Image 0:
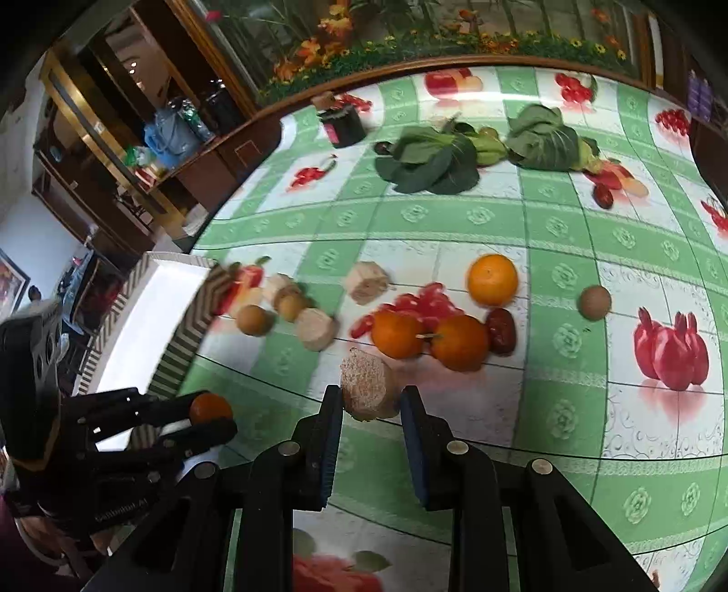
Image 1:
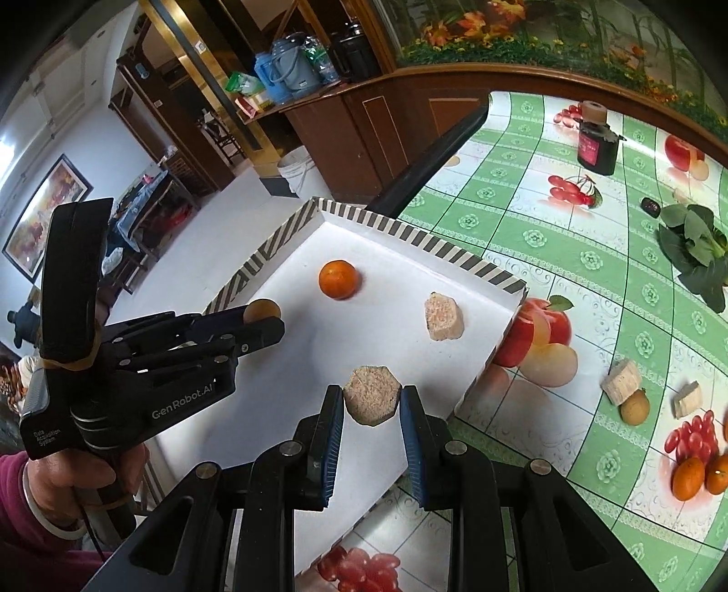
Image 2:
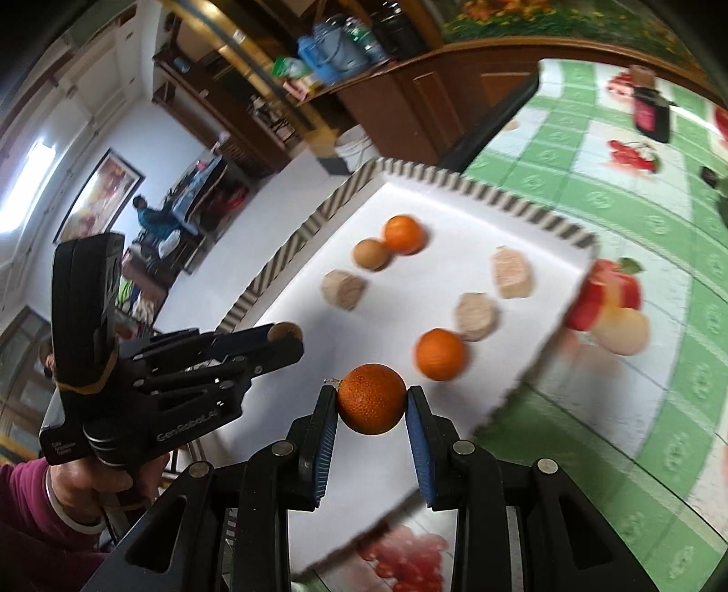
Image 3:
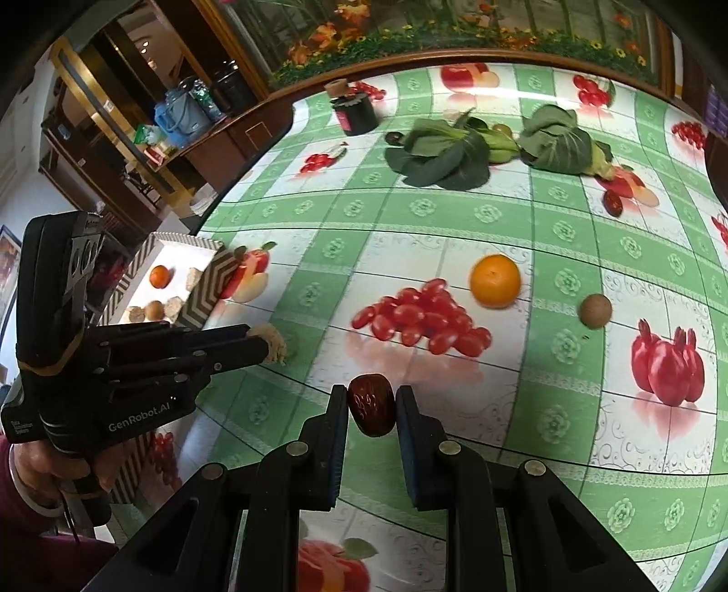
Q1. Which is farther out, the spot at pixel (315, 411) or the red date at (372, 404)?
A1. The spot at pixel (315, 411)

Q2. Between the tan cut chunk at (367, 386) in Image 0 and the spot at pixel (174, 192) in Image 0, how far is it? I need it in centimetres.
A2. 218.1 centimetres

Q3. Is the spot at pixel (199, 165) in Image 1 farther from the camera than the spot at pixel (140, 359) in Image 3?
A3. Yep

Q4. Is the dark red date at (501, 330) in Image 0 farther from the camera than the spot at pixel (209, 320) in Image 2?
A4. Nope

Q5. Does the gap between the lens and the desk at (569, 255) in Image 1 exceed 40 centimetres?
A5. Nope

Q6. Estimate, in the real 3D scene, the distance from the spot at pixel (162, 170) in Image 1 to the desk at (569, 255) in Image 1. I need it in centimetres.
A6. 448.9 centimetres

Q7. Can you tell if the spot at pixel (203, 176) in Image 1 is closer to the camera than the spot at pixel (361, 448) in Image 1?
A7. Nope

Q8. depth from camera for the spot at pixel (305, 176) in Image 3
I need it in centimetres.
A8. 33.1 centimetres

